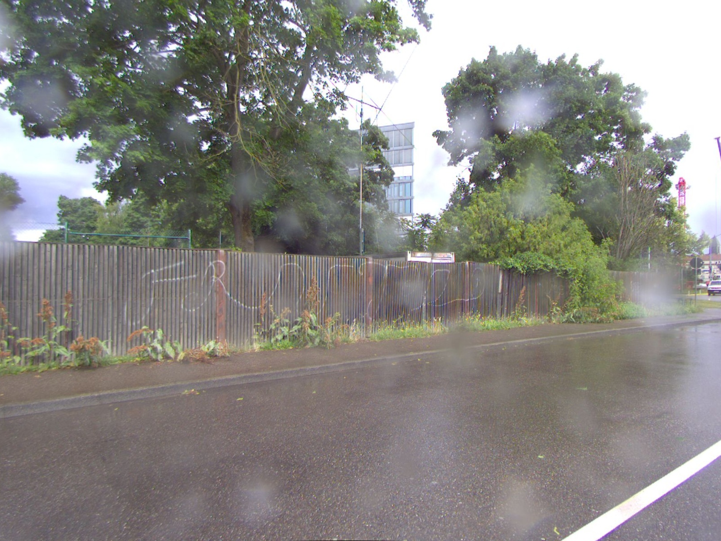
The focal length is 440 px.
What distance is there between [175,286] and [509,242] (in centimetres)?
1523

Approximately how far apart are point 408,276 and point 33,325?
862cm

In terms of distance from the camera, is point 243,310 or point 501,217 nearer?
point 243,310

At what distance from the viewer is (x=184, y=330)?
29.0 ft

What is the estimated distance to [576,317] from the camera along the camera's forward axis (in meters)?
17.1

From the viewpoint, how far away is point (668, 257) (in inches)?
1568

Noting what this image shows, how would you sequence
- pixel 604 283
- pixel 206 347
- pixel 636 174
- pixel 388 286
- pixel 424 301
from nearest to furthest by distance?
pixel 206 347
pixel 388 286
pixel 424 301
pixel 604 283
pixel 636 174

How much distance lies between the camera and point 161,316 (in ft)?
28.1

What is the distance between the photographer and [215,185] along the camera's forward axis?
655 inches

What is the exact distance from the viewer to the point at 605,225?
2428 cm

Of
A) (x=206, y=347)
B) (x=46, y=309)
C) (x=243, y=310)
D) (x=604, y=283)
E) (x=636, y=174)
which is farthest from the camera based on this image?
(x=636, y=174)

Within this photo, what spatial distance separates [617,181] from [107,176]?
23.8 meters

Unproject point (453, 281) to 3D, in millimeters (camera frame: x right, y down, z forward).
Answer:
(2848, 326, 13782)

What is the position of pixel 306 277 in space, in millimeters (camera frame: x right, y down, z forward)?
(-1299, 175, 10617)

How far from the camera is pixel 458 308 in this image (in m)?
14.0

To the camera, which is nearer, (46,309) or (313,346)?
(46,309)

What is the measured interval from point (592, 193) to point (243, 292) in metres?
22.0

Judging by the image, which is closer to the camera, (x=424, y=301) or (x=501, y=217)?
(x=424, y=301)

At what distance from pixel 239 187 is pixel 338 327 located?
33.3 ft

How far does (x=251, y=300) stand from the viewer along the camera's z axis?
32.1 feet

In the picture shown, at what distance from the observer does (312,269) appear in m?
10.7

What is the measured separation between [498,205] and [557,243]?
303 centimetres

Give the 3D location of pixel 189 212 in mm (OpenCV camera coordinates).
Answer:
(-7720, -2538, 19850)
